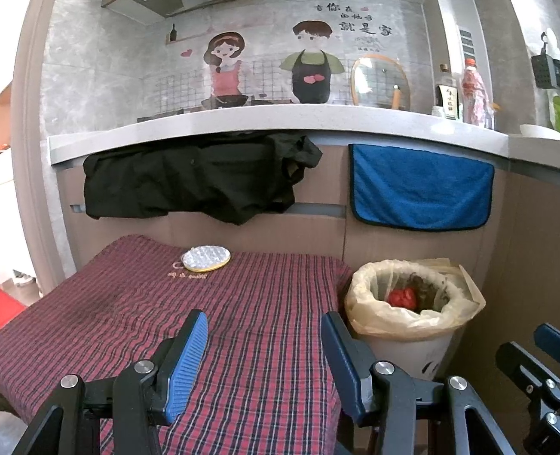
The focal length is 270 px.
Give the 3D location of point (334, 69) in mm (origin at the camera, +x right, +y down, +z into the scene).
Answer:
(237, -669, 960)

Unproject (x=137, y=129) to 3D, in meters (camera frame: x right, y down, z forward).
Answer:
(-0.350, -0.253, 0.559)

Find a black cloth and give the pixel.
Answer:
(193, 179)

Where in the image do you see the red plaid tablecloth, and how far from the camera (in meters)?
(159, 325), 0.350 meters

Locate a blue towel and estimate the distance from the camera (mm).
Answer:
[421, 187], 506 mm

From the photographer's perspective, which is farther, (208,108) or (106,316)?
(208,108)

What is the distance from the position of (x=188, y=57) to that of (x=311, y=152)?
0.994 metres

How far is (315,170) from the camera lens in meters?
0.551

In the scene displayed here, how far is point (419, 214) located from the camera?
52.1 cm

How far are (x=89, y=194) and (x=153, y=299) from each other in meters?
0.430

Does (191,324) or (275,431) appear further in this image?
(275,431)

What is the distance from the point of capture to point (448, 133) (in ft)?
1.475

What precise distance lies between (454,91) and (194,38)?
3.740ft

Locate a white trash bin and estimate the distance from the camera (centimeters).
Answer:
(404, 347), 35.9 centimeters

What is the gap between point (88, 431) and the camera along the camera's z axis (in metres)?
0.043

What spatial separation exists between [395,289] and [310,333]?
0.972 ft

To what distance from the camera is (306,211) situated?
58.8cm

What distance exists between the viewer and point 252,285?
0.482 m

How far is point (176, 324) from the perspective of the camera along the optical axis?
361mm

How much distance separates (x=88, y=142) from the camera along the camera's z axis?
592 mm

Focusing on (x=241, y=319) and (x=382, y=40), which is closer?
(x=241, y=319)

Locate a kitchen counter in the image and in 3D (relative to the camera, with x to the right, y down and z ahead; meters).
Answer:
(262, 120), at (-0.033, -0.220, 0.513)
